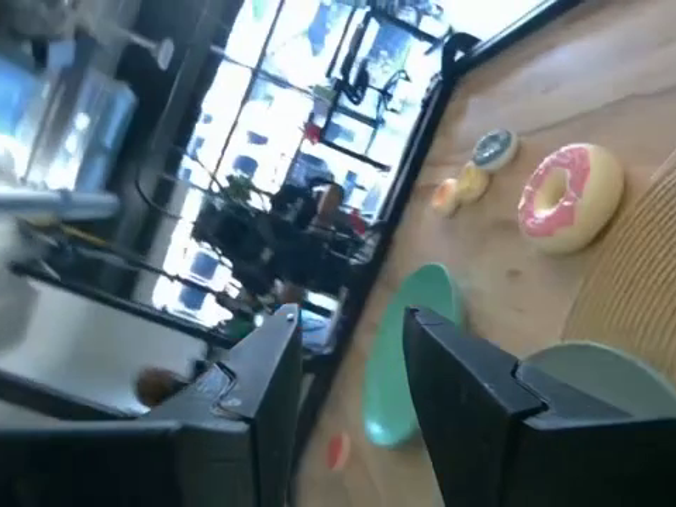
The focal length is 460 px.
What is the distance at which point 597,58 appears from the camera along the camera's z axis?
401 mm

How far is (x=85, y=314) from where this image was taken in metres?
2.96

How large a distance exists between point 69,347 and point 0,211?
95.1 centimetres

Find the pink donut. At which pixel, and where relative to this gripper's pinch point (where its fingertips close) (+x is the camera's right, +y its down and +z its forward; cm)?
(571,196), offset (15.3, -5.7, 21.0)

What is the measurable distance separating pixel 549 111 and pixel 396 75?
3.46m

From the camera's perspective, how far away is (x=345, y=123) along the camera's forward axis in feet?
11.87

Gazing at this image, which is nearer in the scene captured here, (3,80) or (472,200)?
(472,200)

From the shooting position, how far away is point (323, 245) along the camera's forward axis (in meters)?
0.73

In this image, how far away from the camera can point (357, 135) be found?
11.975 ft

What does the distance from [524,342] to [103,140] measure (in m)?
3.48

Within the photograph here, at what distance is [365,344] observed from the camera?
69.6 centimetres

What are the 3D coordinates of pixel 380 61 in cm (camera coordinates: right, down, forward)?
(33.4, -151.2, 362.1)

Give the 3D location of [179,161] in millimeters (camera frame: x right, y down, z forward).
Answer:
(-1192, -693, 3398)

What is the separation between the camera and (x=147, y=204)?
3373 mm

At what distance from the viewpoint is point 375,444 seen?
0.53 m

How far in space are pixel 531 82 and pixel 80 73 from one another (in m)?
3.37

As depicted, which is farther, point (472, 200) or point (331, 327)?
point (331, 327)

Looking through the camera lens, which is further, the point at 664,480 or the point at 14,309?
the point at 14,309
